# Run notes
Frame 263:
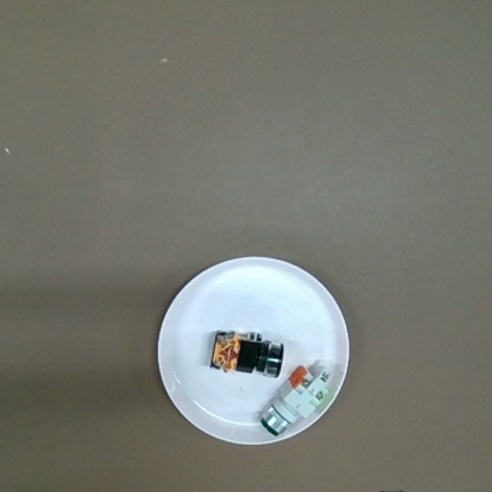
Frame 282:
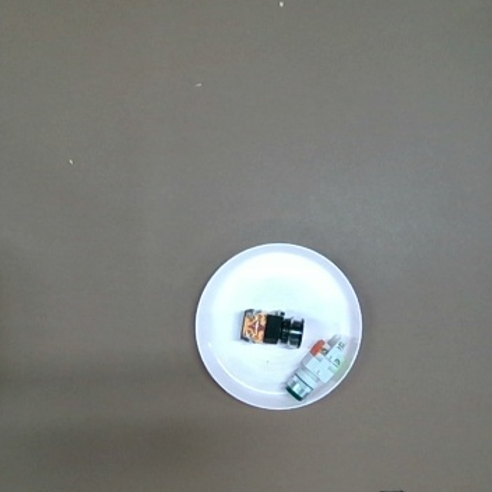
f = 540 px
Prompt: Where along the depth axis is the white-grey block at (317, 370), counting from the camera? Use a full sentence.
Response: Seen from the camera, the white-grey block at (317, 370) lies at a depth of 583 mm.

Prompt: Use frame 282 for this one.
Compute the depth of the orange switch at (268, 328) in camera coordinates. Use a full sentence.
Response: The z-distance from the camera to the orange switch at (268, 328) is 588 mm.

